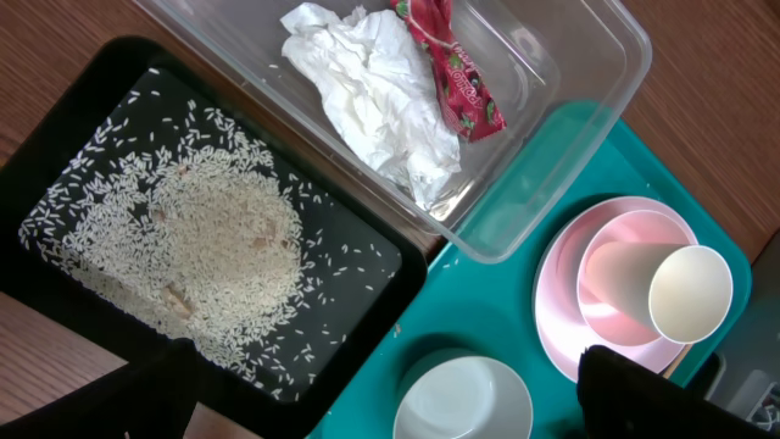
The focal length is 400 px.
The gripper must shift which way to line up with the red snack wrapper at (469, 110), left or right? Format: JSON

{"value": "right"}

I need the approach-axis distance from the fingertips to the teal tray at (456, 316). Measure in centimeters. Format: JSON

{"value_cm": 21}

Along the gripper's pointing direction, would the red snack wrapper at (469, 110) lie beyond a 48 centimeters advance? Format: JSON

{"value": false}

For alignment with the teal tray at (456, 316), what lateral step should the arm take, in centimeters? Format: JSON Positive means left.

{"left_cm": -6}

